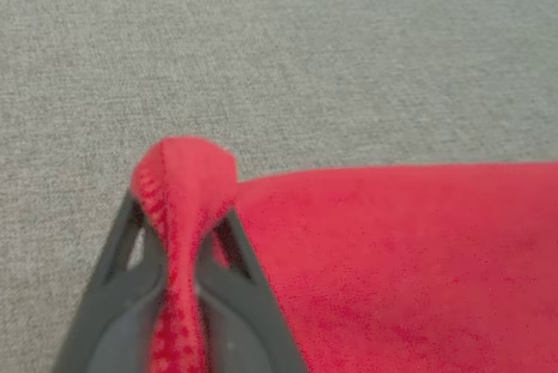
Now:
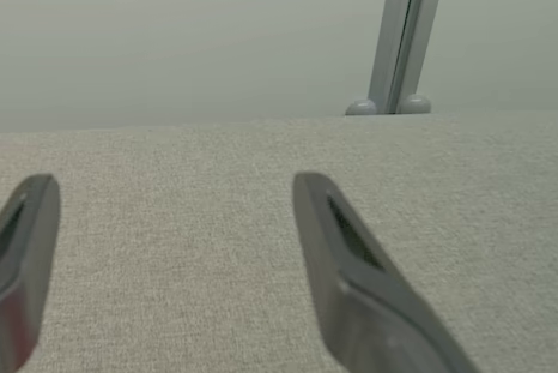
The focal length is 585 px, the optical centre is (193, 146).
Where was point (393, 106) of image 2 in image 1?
out of view
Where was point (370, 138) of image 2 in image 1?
out of view
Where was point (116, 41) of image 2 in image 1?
out of view
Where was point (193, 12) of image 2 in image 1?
out of view
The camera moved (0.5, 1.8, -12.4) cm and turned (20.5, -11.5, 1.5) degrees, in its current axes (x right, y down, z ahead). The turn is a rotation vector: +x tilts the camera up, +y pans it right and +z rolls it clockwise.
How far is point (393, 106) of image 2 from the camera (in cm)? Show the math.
Match in image 1: out of view, so can't triangulate
Depth: about 76.9 cm
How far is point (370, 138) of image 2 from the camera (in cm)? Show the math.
Match in image 1: out of view, so can't triangulate
Depth: about 39.1 cm
